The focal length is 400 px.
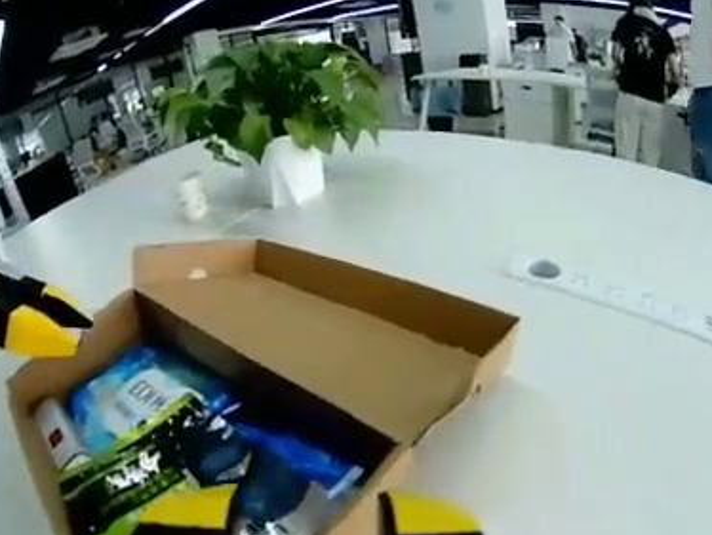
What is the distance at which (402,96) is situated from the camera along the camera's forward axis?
16.634ft

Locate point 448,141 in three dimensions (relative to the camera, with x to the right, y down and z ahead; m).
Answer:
(0.240, -0.322, 0.976)

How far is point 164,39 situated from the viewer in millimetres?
5525

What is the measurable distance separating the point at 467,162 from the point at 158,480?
786 mm

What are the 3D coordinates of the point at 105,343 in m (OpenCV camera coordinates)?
(-0.226, 0.066, 0.309)

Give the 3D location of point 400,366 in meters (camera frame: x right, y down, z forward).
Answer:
(0.031, 0.066, 0.264)

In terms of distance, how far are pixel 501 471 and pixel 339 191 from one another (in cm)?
58.4

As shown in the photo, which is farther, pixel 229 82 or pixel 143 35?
pixel 143 35

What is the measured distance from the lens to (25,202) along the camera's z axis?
73.38 inches

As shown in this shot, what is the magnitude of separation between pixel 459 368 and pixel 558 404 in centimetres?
8.9

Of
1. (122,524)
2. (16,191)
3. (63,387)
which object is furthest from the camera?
(16,191)

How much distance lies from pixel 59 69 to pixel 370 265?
695.7 centimetres

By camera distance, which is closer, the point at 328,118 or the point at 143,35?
the point at 328,118

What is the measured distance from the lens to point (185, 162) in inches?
51.70

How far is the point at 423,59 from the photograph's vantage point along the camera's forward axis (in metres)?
5.017

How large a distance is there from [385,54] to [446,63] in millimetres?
1243

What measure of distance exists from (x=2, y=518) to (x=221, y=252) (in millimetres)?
360

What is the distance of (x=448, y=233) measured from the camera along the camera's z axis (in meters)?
0.531

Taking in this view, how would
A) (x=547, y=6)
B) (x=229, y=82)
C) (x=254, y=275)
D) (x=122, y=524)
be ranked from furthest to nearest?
(x=547, y=6), (x=229, y=82), (x=254, y=275), (x=122, y=524)

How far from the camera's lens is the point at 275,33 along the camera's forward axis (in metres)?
5.959

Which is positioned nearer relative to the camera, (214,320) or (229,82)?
(214,320)

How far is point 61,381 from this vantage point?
0.276m

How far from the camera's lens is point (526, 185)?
25.77 inches
